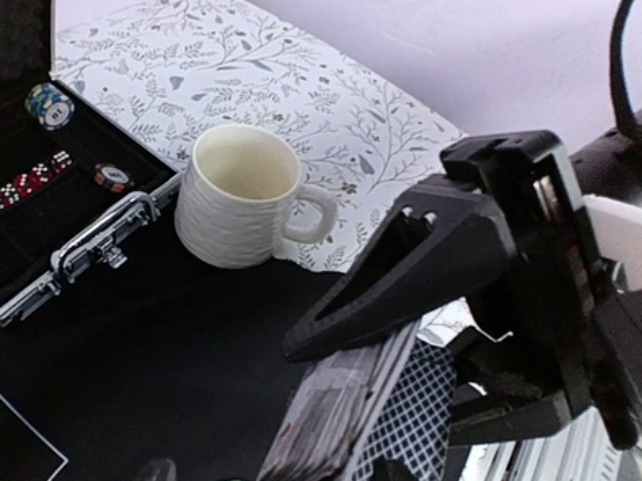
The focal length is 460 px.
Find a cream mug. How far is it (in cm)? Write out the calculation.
Location: (243, 152)
Opposite edges: (188, 250), (296, 157)
Size in the image = √((296 - 188)² + (250 - 157)²) = 143 px
True size ≈ 11.8 cm
Distance = focal length × true size / size in the image = 460 × 11.8 / 143 = 38.0 cm
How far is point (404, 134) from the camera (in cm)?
58.6
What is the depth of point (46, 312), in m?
0.324
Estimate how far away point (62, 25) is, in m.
0.541
